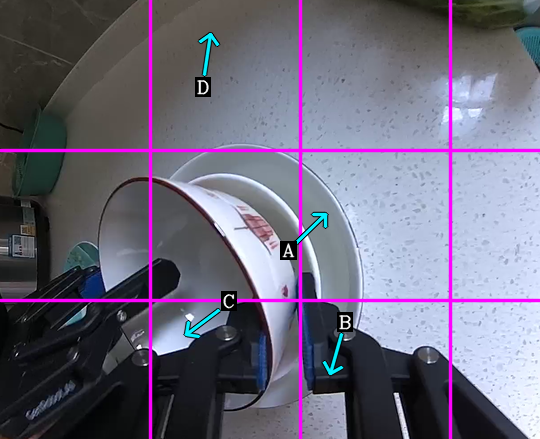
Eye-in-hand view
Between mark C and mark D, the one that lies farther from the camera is mark D.
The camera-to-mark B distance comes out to 69 mm.
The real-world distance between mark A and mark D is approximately 265 mm.
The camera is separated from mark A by 133 mm.
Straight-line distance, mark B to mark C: 102 mm.
